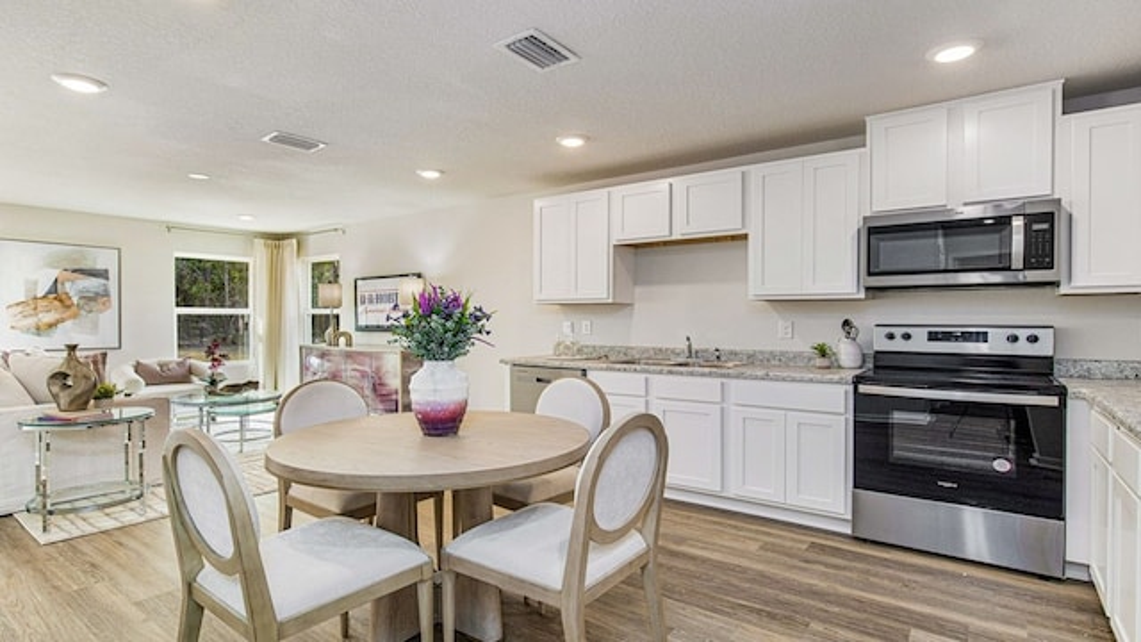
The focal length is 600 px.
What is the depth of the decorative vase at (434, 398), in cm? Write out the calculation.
Edge pixels: (438, 360), (438, 437)
Real size: about 28.5 cm
Size in the image = 437 - 360 = 77 px
Depth = focal length * real size / size in the image = 600 * 28.5 / 77 = 222.1 cm
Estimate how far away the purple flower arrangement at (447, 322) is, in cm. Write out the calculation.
Edge pixels: (389, 317), (492, 317)
Real size: about 39.1 cm
Size in the image = 492 - 389 = 103 px
Depth = focal length * real size / size in the image = 600 * 39.1 / 103 = 227.8 cm
